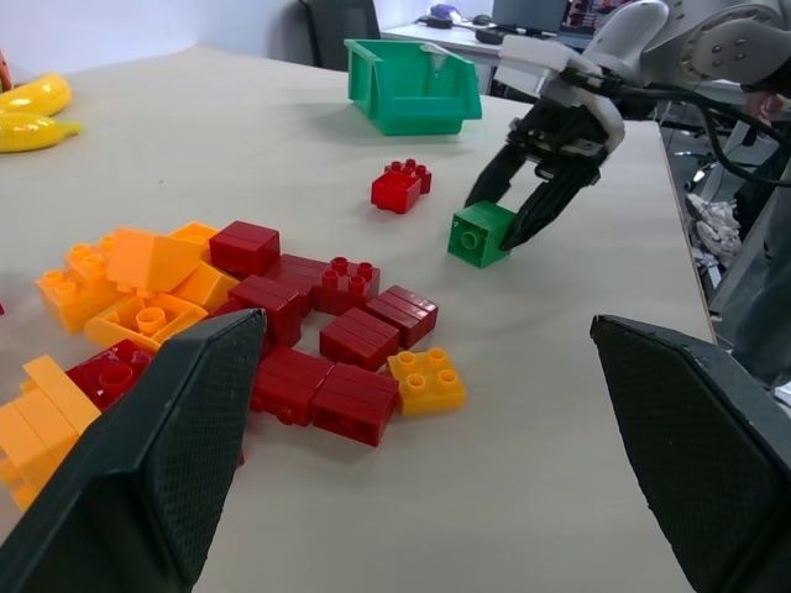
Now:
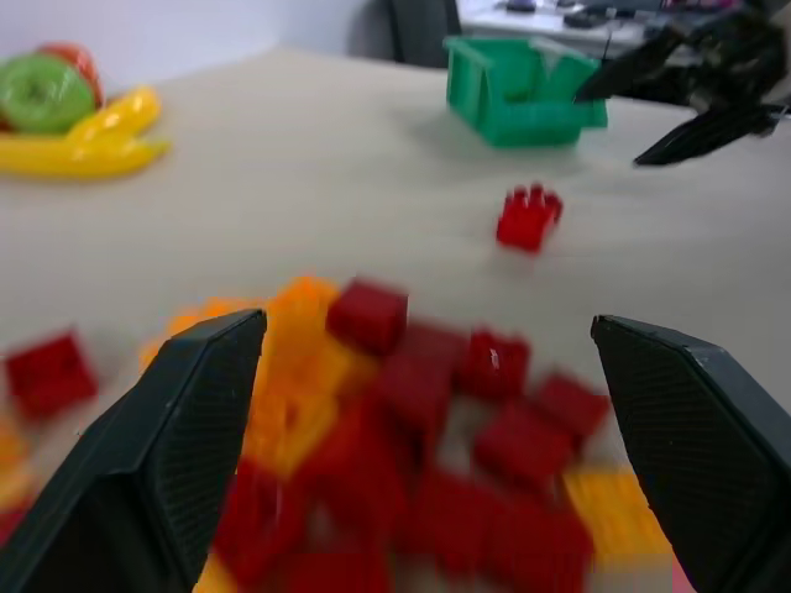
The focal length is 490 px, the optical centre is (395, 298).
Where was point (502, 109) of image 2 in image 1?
[389, 100]
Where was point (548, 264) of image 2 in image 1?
[411, 221]
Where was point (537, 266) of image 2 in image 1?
[401, 221]
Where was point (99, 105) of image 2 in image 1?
[7, 89]
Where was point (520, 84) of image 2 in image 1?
[414, 83]
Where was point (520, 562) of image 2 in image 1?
[338, 401]
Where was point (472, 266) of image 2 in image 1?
[347, 222]
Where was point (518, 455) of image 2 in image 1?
[351, 339]
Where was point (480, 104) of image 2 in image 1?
[373, 97]
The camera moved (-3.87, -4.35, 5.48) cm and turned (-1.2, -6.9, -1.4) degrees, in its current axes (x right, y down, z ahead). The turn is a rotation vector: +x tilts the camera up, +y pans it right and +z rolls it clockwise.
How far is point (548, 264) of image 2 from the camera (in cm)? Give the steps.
Same point in image 1: (411, 221)
Lens distortion: small
Corrected for the turn = (411, 221) rotated by (1.2, 6.9, 1.4) degrees = (473, 211)
Shift in x = 473 - 548 = -75 px
Pixels from centre = 473 - 395 = 78 px
Depth = (focal length · move right - pixels from centre · move ahead) / shift = (490 · (-3.87) - 78 · 5.48) / (-75) = (-1896.3 - 427.44) / (-75) = -2323.74 / (-75) = 31.0 cm
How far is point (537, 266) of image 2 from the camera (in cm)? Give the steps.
Same point in image 1: (401, 221)
Lens distortion: small
Corrected for the turn = (401, 221) rotated by (1.2, 6.9, 1.4) degrees = (463, 211)
Shift in x = 463 - 537 = -74 px
Pixels from centre = 463 - 395 = 68 px
Depth = (focal length · move right - pixels from centre · move ahead) / shift = (490 · (-3.87) - 68 · 5.48) / (-74) = (-1896.3 - 372.64) / (-74) = -2268.94 / (-74) = 30.7 cm
